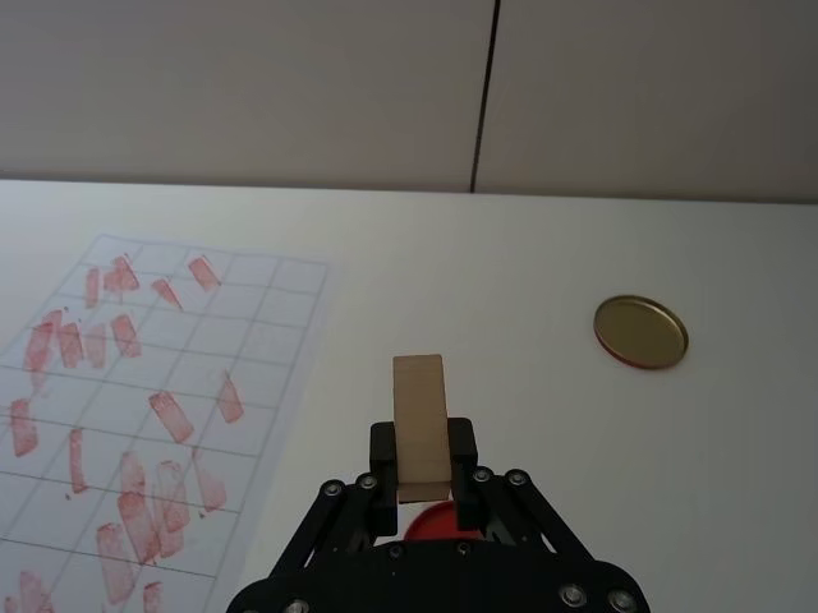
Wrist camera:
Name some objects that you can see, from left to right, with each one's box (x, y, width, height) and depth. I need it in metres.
white grid paper: [0, 235, 328, 378]; 0.355 m
gold metal lid: [594, 295, 95, 74]; 0.366 m

